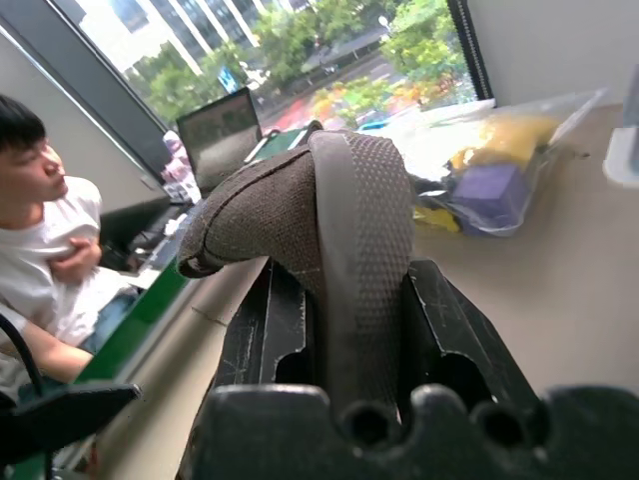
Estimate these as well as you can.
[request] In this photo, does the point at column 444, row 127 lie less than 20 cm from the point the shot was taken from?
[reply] No.
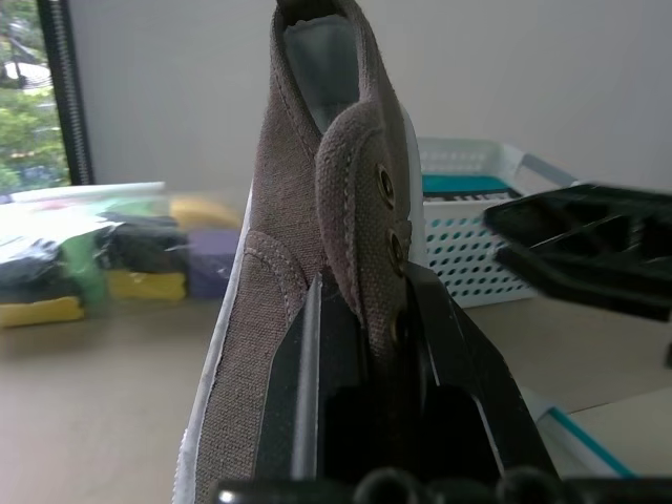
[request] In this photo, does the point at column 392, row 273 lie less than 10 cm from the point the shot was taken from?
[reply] Yes.
